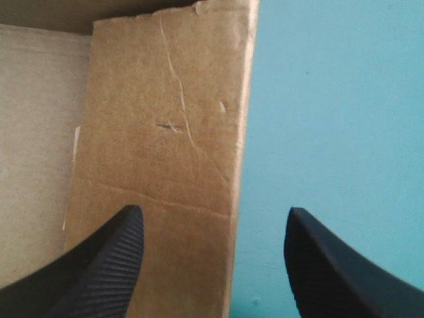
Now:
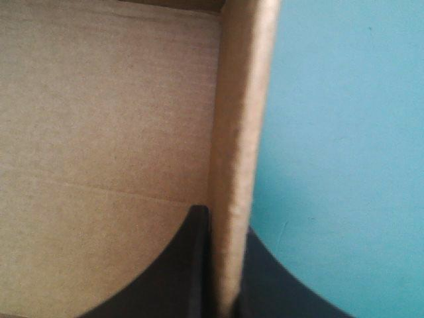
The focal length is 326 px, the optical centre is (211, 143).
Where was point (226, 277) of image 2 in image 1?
moved
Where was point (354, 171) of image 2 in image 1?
[273, 180]
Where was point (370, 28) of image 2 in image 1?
[301, 74]
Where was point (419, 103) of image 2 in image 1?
[326, 137]
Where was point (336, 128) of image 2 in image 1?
[266, 145]
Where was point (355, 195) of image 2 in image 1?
[271, 199]
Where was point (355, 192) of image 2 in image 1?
[271, 196]
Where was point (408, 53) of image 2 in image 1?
[325, 99]
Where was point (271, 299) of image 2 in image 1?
on the gripper
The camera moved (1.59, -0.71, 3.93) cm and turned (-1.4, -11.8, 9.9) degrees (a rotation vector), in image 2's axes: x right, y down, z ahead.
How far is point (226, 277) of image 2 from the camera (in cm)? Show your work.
In image 1: it moved, so can't triangulate
Depth ≈ 8.1 cm
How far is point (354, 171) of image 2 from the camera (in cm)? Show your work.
In image 1: (273, 180)
Lens distortion: small
Without the rotation = (273, 180) rotated by (1.4, 11.8, -9.9) degrees = (351, 156)
Shift in y = 156 − 171 = -15 px
Pixels from centre = 156 − 143 = 13 px
Depth = (focal length × move down − pixels from centre × move ahead) ÷ shift = (326 × (-0.71) − 13 × 3.93) ÷ (-15) = (-231.46 − 51.09) ÷ (-15) = -282.55 ÷ (-15) = 18.8 cm
